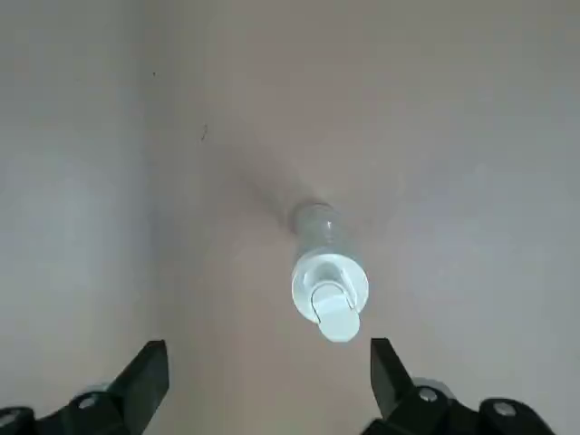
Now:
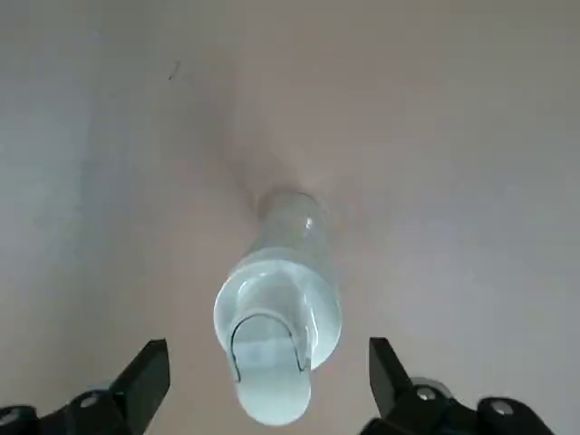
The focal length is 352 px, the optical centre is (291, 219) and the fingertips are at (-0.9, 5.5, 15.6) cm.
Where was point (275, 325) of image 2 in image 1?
[333, 288]
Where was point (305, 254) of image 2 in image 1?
[337, 248]
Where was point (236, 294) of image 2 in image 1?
[303, 282]
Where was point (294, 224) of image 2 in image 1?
[320, 228]
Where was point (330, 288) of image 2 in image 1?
[358, 265]
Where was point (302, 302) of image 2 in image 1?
[343, 276]
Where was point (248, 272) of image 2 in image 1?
[305, 267]
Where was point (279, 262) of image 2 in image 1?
[321, 256]
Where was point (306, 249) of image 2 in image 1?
[336, 245]
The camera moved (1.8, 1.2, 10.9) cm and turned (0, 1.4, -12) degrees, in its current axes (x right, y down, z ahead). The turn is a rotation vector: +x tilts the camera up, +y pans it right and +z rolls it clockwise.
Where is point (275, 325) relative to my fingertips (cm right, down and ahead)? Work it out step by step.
Same point in image 1: (333, 288)
Lens distortion: small
With the camera's turn undone = (333, 288) rotated by (0, -1.4, 12) degrees = (309, 294)
Shift in x = 309 - 275 = 34 px
Pixels from centre = 309 - 291 = 18 px
Depth = (focal length * move right - pixels from centre * move ahead) / shift = (352 * 1.8 - 18 * 10.9) / 34 = (633.6 - 196.2) / 34 = 437.4 / 34 = 12.9 cm
Right of the camera = (x - centre x) * depth / focal length = (275 - 291) * 12.9 / 352 = -0.6 cm
Down from the camera = (y - centre y) * depth / focal length = (325 - 219) * 12.9 / 352 = 3.9 cm
From the fingertips = (right, down, depth) - fingertips = (-0.6, 3.9, 12.9) - (-0.9, 5.5, 15.6) = (0.3, -1.6, -2.7) cm
Is that point where the fingertips would close? no
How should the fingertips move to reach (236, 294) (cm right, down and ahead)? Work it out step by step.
Same point in image 1: (303, 282)
Lens distortion: small
With the camera's turn undone = (303, 282) rotated by (0, -1.4, 12) degrees = (281, 282)
Shift in x = 281 - 236 = 45 px
Pixels from centre = 281 - 291 = -10 px
Depth = (focal length * move right - pixels from centre * move ahead) / shift = (352 * 1.8 - (-10) * 10.9) / 45 = (633.6 - (-109)) / 45 = 742.6 / 45 = 16.5 cm
Right of the camera = (x - centre x) * depth / focal length = (236 - 291) * 16.5 / 352 = -2.6 cm
Down from the camera = (y - centre y) * depth / focal length = (294 - 219) * 16.5 / 352 = 3.5 cm
From the fingertips = (right, down, depth) - fingertips = (-2.6, 3.5, 16.5) - (-0.9, 5.5, 15.6) = (-1.7, -2.0, 0.9) cm
Is that point where the fingertips would close? no
